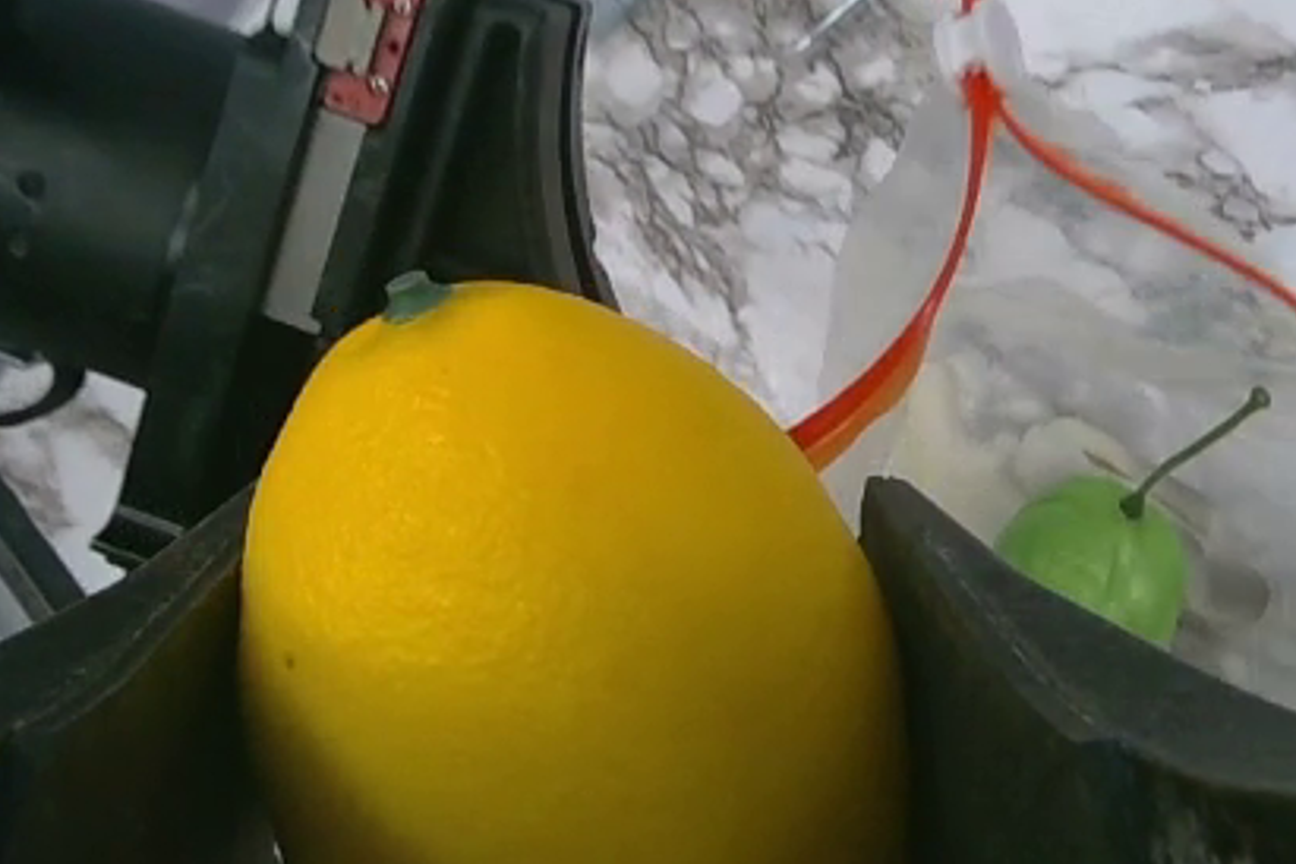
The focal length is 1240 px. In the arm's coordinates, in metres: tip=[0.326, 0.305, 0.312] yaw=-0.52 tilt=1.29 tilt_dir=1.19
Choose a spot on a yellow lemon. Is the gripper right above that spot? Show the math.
Yellow lemon: pixel (572, 670)
Spot straight below the gripper: (597, 507)
Offset right in the image: about 0.021 m (measured parallel to the ground, though from here the point appears left of the landing spot)
Offset up in the image: about -0.026 m
Image right, in the arm's axes = (cos(yaw), sin(yaw)) = (cos(-0.52), sin(-0.52)) = (0.868, -0.497)
Image up, in the arm's axes = (-sin(yaw), cos(yaw)) = (0.497, 0.868)
Move = offset right * image right + offset up * image up = 0.021 * (0.868, -0.497) + (-0.026) * (0.497, 0.868) = (0.005, -0.033) m
New position = tip + move = (0.326, 0.305) + (0.005, -0.033) = (0.331, 0.272) m
Distance to move = sqrt(0.005^2 + (-0.033)^2) = 0.033 m
Lined up (within 0.02 m)? 0.033 >= 0.02, so no
